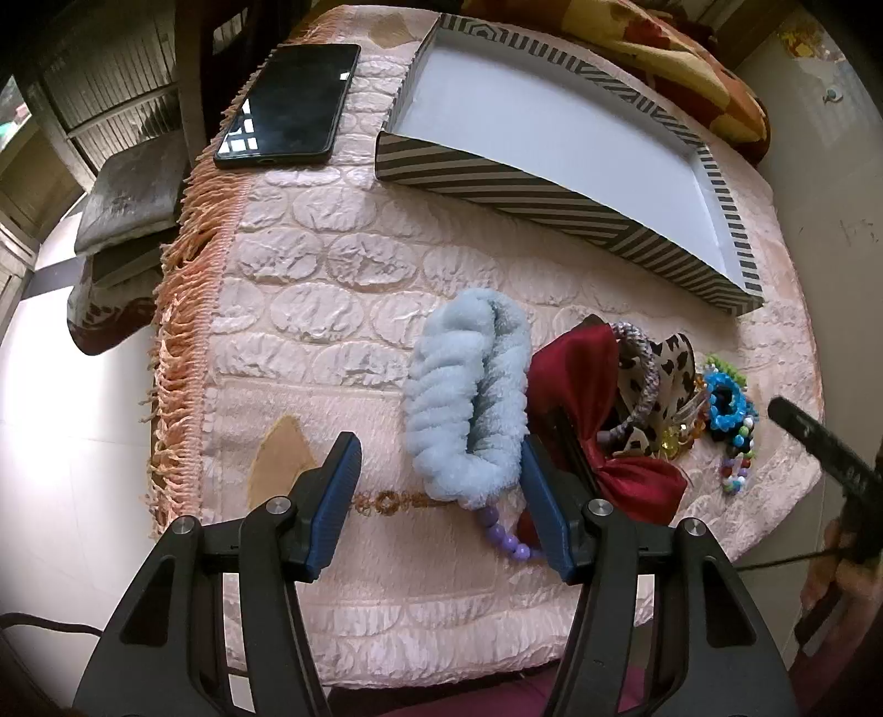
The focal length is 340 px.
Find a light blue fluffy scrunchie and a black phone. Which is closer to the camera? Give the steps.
Light blue fluffy scrunchie: at (467, 376), depth: about 11.4 cm
Black phone: at (286, 120), depth: about 15.7 cm
Depths: 11.4 < 15.7
Closer to the camera: light blue fluffy scrunchie
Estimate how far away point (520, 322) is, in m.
0.128
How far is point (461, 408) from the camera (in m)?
0.111
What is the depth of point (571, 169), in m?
0.203
